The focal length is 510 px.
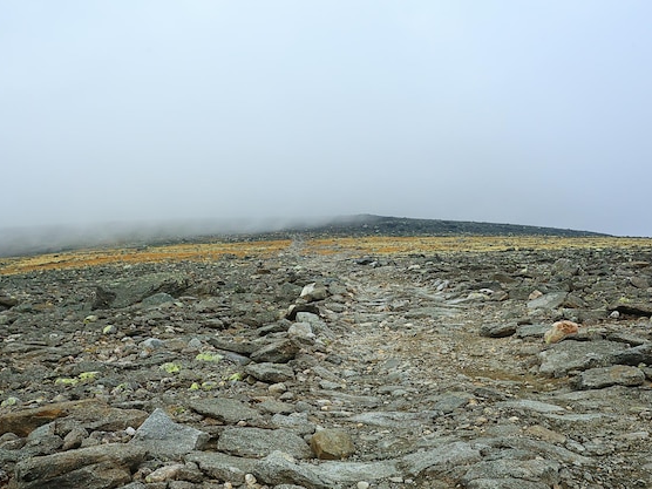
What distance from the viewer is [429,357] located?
10774mm

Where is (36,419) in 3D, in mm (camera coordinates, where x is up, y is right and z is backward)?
(-2070, -3420, -6071)

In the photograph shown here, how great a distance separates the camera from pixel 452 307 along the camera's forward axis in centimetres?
1627

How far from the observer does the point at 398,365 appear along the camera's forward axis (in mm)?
10277

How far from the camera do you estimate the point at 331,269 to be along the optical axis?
30873 millimetres

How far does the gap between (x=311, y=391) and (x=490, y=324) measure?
21.3ft

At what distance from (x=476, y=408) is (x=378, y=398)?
6.14 feet

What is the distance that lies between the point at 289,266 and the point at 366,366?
2151 centimetres

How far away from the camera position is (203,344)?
36.3 feet

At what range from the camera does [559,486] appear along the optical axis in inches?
170

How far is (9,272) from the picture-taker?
1935 inches

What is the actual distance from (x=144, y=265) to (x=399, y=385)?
3364cm

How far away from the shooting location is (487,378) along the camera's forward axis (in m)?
8.89

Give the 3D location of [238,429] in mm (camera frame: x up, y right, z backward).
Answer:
(-2162, -1017, -5948)

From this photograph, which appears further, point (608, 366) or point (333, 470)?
point (608, 366)

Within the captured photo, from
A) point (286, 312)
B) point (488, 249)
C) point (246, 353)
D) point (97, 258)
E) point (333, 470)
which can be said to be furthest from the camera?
point (97, 258)

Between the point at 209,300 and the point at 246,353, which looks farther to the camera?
the point at 209,300

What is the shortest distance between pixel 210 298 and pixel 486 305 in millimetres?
9210

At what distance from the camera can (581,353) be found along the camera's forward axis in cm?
886

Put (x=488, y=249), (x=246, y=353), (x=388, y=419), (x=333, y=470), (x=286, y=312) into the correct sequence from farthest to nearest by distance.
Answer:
1. (x=488, y=249)
2. (x=286, y=312)
3. (x=246, y=353)
4. (x=388, y=419)
5. (x=333, y=470)

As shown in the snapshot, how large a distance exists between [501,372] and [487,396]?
213 centimetres

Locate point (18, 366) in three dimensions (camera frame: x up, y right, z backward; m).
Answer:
(-2.31, -5.83, -9.72)

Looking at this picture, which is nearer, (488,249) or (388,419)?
(388,419)
